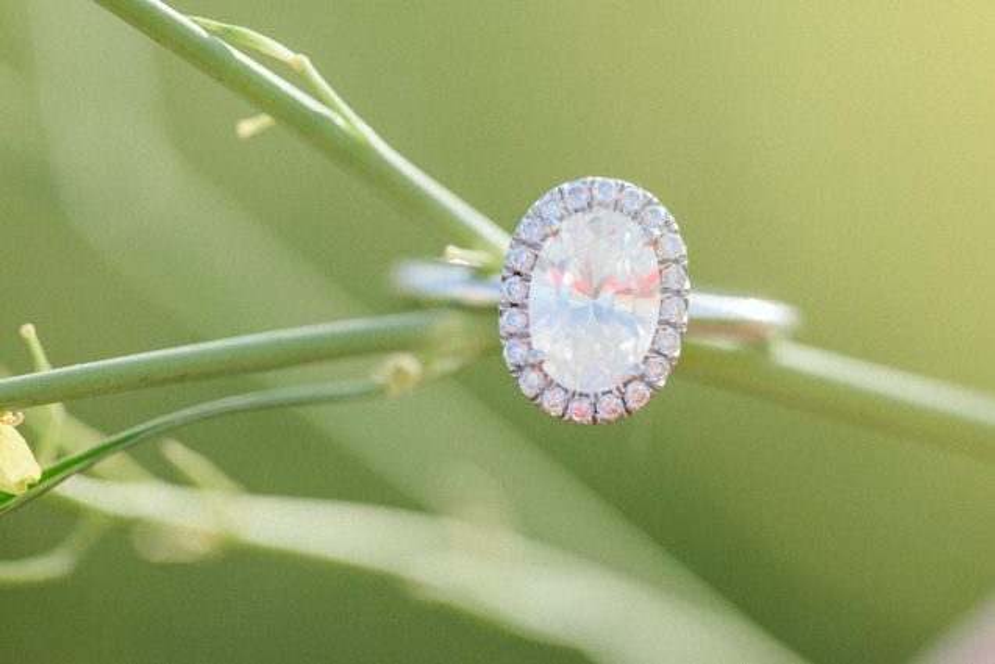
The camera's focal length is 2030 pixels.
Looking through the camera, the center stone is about nine centimetres away.
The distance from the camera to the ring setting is nine centimetres.
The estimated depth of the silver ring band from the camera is ten centimetres.
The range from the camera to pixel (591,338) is nine centimetres.
